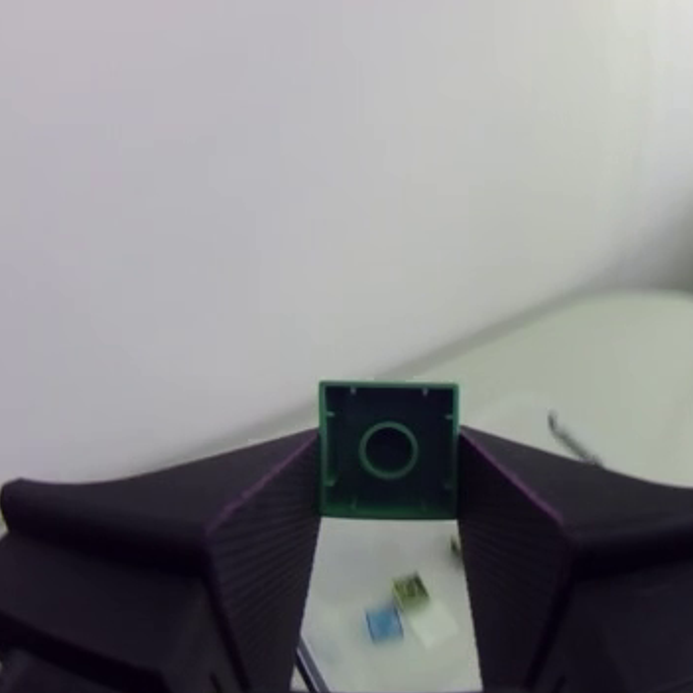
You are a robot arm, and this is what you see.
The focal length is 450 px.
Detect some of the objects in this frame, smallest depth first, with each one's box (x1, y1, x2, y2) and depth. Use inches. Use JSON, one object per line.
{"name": "blue sticky note", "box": [366, 602, 404, 644], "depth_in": 14.4}
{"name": "white paper piece", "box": [402, 598, 459, 650], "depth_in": 14.8}

